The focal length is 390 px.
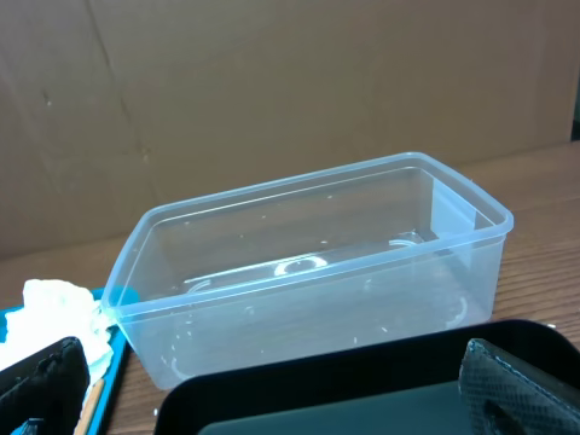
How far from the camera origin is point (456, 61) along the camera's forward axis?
0.56 m

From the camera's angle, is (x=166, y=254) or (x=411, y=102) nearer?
(x=166, y=254)

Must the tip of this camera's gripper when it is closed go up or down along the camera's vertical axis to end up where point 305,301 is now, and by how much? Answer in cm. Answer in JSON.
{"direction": "down", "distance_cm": 2.7}

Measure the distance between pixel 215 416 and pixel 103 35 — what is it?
1.587 feet

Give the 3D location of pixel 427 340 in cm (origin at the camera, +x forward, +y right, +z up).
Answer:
(27.4, 9.4, -8.4)

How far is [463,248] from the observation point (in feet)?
0.92

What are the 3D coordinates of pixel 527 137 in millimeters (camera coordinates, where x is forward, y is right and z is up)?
(628, 372, 126)

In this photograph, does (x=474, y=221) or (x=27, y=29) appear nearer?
(x=474, y=221)

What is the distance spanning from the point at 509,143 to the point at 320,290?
1.645 ft

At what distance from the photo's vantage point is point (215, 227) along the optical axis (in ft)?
1.45

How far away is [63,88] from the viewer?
0.53 m

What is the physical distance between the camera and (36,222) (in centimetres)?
61.8

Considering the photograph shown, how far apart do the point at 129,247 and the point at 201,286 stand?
0.12m

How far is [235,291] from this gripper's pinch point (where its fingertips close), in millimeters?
182

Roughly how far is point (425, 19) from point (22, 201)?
65.7cm

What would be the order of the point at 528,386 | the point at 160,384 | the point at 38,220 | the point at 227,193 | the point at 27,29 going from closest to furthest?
1. the point at 528,386
2. the point at 160,384
3. the point at 227,193
4. the point at 27,29
5. the point at 38,220

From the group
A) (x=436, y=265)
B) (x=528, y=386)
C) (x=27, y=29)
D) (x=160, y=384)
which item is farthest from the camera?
(x=27, y=29)

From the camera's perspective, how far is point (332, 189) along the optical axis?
439 mm

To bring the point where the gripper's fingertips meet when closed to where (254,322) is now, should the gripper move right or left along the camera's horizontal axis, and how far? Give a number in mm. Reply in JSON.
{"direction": "left", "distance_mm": 22}

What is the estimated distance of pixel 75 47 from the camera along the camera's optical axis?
0.51 metres

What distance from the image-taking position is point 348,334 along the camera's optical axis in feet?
1.03

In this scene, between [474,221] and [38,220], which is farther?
[38,220]

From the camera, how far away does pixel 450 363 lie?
0.918ft

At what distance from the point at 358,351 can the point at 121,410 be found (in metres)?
0.20

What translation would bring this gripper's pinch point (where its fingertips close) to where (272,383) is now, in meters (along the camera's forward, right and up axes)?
(0.184, -0.008, -0.084)

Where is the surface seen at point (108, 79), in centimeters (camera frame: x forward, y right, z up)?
(52.8, -25.2, 19.1)

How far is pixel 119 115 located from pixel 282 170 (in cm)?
25.4
